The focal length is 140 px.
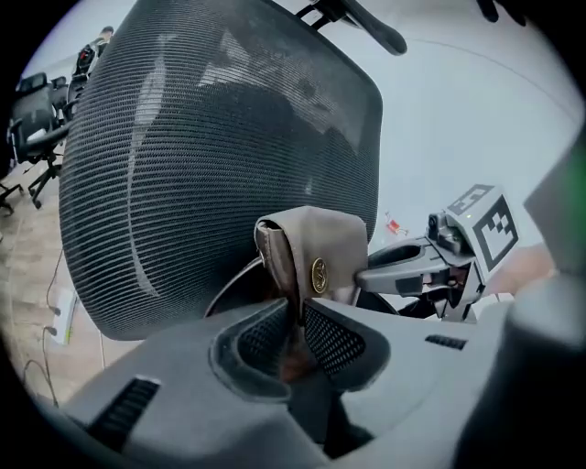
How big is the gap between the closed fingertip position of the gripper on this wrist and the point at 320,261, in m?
0.04

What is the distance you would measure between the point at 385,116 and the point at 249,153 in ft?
4.28

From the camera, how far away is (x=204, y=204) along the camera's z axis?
95 mm

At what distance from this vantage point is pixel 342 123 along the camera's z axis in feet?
0.59

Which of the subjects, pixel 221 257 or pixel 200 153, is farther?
pixel 221 257

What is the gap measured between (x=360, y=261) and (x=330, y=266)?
4.4 centimetres

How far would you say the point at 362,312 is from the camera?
0.07m

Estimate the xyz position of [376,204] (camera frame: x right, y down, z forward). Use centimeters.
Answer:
(18.4, -6.3, 27.9)

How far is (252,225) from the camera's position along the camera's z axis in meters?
0.12

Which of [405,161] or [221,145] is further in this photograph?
[405,161]

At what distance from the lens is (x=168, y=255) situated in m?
0.08

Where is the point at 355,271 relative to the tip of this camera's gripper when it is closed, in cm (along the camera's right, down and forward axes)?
(6.4, -0.8, 4.2)

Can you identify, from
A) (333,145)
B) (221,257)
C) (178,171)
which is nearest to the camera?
(178,171)

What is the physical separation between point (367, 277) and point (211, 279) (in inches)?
6.34

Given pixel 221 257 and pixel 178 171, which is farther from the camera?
pixel 221 257

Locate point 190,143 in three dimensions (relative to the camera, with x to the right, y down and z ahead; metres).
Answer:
(-0.075, -0.065, 0.076)

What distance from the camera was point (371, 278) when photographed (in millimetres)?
134

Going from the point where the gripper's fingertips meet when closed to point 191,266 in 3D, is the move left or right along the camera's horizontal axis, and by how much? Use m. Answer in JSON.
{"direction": "left", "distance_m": 0.093}

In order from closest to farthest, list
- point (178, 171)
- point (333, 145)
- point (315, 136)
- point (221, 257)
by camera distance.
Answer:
point (178, 171) < point (221, 257) < point (315, 136) < point (333, 145)

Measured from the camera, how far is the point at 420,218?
701 mm

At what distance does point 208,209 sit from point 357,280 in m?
0.17

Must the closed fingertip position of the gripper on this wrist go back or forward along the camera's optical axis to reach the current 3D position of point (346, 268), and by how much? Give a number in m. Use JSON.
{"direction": "forward", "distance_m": 0.037}

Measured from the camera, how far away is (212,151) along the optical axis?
89mm

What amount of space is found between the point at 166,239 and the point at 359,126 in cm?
32.8

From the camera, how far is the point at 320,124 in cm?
15.2

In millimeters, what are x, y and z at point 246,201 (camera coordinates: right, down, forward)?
(-42, -28, 117)
